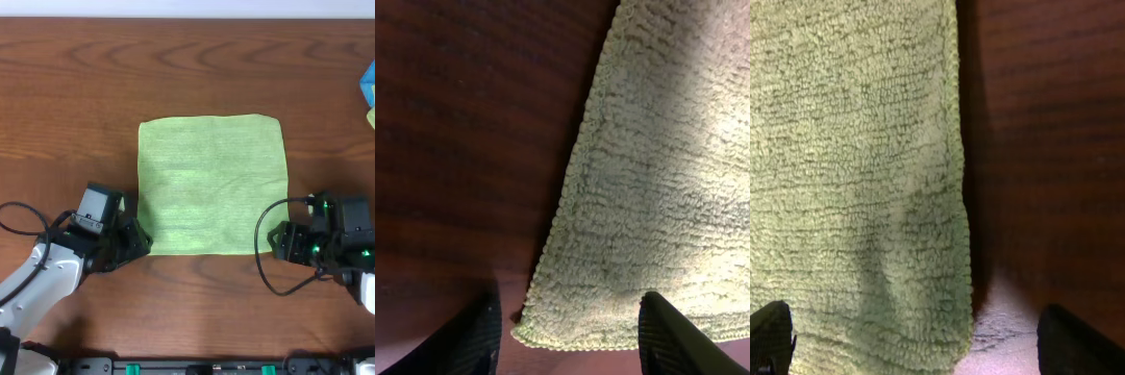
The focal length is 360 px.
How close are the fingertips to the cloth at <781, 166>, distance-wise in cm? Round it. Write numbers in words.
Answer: Seven centimetres.
